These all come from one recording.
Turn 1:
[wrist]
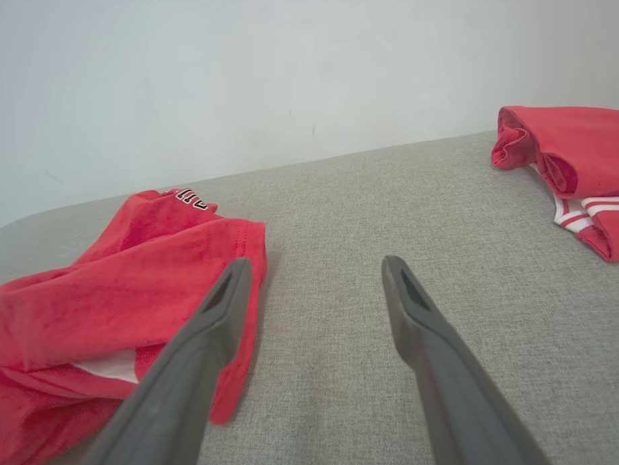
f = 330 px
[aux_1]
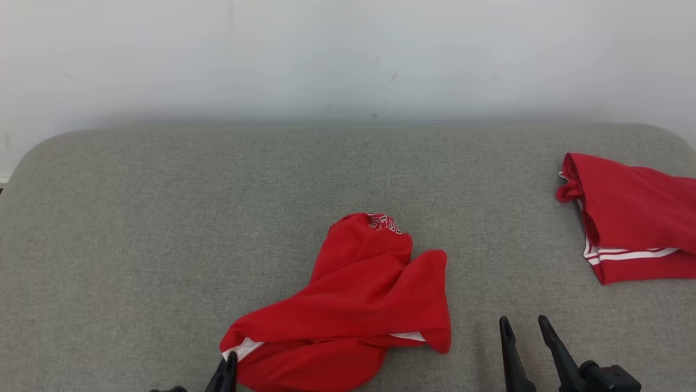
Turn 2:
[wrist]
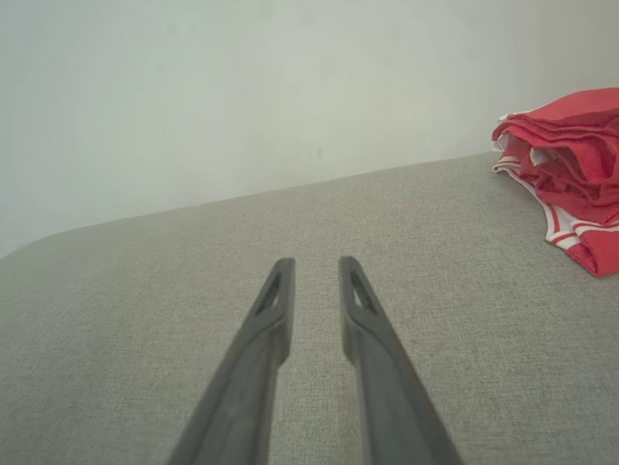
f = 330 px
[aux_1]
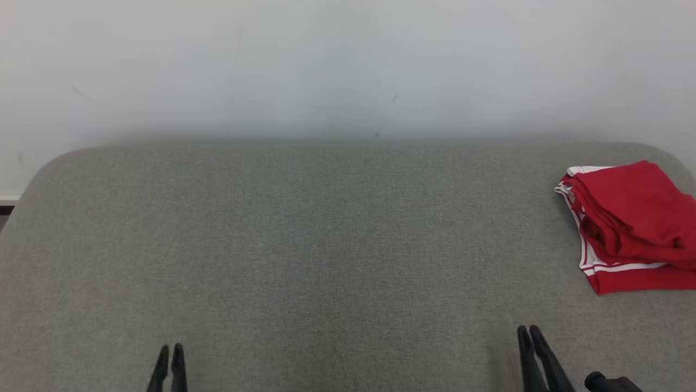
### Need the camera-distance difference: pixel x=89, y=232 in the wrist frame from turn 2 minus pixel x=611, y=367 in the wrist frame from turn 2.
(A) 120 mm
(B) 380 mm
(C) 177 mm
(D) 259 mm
(B)

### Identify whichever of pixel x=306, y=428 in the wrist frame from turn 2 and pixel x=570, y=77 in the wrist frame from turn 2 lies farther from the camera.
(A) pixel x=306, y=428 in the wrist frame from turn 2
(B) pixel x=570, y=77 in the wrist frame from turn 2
(B)

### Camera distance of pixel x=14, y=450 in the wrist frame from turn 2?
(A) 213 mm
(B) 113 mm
(A)

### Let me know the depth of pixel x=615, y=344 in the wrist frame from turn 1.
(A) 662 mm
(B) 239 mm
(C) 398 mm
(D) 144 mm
(D)

